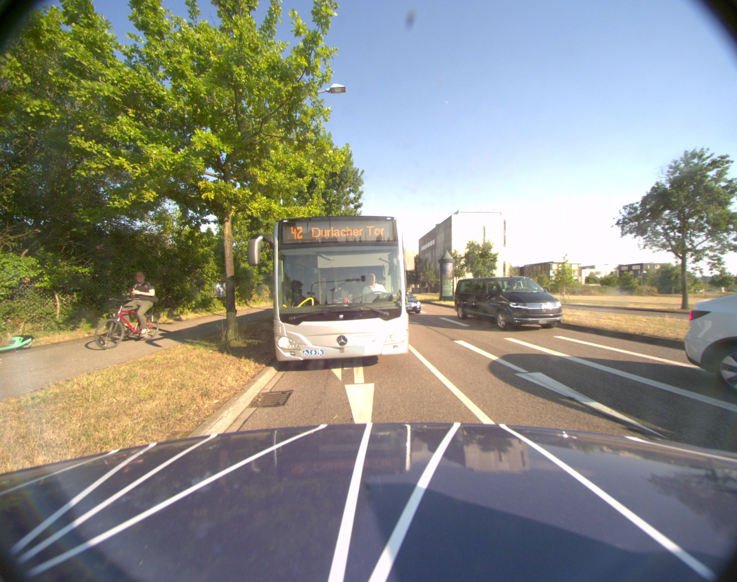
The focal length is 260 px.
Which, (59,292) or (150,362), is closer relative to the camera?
(150,362)

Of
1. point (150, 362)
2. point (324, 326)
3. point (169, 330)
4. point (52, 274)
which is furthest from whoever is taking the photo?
point (169, 330)

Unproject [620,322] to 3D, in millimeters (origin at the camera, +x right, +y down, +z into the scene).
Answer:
(9565, 1079, 9880)

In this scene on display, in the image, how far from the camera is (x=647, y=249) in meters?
20.9

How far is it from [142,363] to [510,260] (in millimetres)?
87244

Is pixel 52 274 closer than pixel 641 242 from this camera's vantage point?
Yes

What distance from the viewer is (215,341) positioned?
787cm

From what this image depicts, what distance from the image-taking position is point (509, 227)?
77.9 metres

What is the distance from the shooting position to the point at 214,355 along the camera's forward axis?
19.8ft

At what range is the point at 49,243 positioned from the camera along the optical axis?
705cm

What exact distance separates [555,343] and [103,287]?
14.4 metres

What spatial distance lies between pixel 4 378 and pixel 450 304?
2127 centimetres

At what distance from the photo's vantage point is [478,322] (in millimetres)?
11931

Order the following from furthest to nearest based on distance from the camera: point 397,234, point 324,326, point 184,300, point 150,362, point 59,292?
point 184,300 → point 59,292 → point 150,362 → point 397,234 → point 324,326

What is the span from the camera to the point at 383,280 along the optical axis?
6.23 meters

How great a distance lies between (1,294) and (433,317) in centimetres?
1478

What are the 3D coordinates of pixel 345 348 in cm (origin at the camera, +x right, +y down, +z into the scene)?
(-43, 95, 453)

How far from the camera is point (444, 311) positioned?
17955 mm

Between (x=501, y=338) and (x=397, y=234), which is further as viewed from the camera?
(x=501, y=338)

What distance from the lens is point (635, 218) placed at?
1909 cm

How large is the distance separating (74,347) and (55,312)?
4.58 ft

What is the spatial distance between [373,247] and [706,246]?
26.8 meters

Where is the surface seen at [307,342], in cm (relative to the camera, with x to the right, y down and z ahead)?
(-107, 83, 443)
